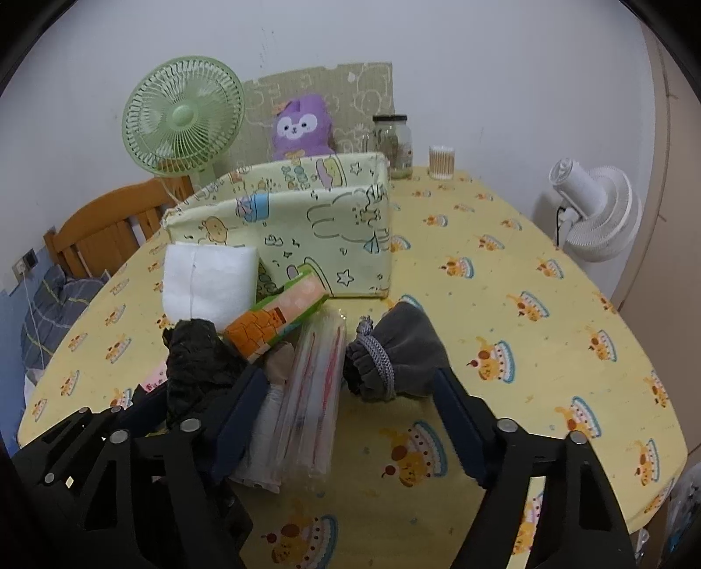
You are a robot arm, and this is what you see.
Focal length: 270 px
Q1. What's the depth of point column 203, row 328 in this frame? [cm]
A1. 14.3

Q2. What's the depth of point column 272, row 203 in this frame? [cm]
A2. 17.9

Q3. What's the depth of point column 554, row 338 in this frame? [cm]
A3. 17.2

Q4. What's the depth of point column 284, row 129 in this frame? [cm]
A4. 48.5

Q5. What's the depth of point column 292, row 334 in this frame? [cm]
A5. 17.4

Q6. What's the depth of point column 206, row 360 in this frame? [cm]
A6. 12.9

